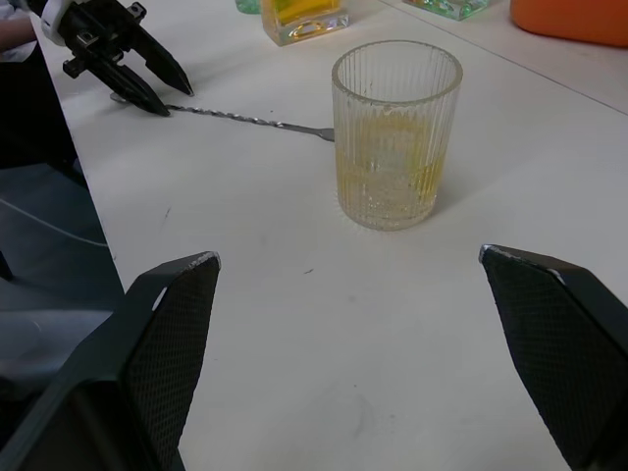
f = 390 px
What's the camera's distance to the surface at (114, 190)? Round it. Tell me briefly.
0.30 m from the camera.
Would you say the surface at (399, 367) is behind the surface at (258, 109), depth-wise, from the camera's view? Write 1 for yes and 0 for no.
0
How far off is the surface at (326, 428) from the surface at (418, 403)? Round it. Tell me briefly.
~0.05 m
